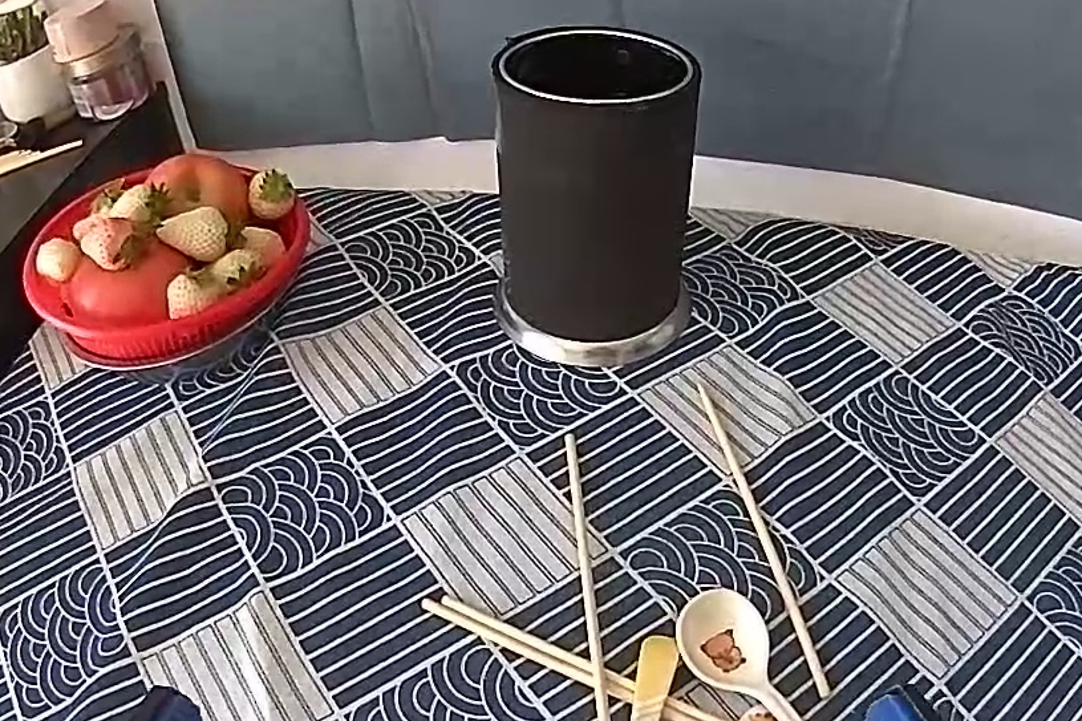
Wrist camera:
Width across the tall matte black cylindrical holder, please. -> 9.7 cm.
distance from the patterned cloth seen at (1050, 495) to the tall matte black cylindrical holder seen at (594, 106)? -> 32.2 cm.
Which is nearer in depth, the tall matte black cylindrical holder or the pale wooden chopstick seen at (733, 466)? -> The tall matte black cylindrical holder.
